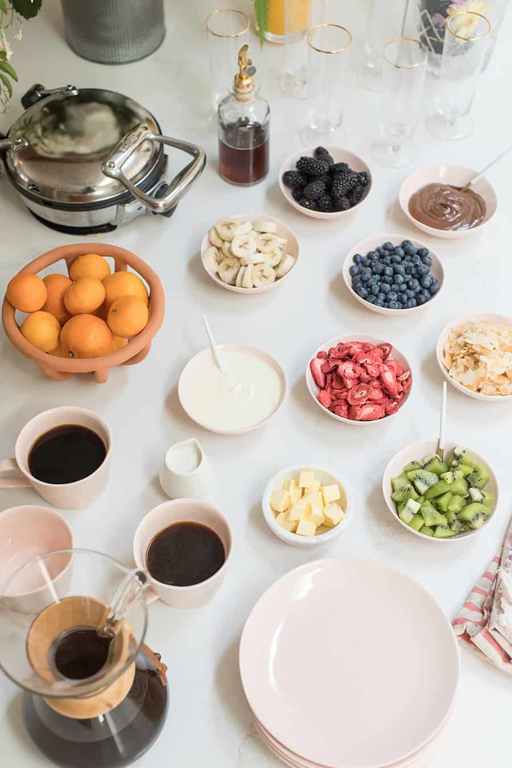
How far is it from the glass syrup bottle at <243, 129> over to the pink coffee mug at <176, 517>? Answer in feet.

Best guess: 1.7 feet.

Out of the metal pot lid and the pink coffee mug at <176, 517>, which one is the farther away?

The metal pot lid is farther.

Please report the distance between the lens and the spot at pixel <288, 487>. Answer in feet.

Roughly 4.0 feet.

Distance, the bowl of diced kiwi at <441, 491> to the pink ceramic bowl at <417, 455>? Answer in feet.

Around 0.2 feet, point to point.

How far is the gold-rimmed glass at <399, 99> located from the metal pot lid at <77, 146>? Answer in feet.

About 1.4 feet.

How far is it from the spot at pixel <385, 24> over to the spot at pixel <54, 357>? Answer in feet.

2.4 feet or so.

please estimate depth for the bowl of diced kiwi at <441, 491>
Answer in feet.

Approximately 4.0 feet.

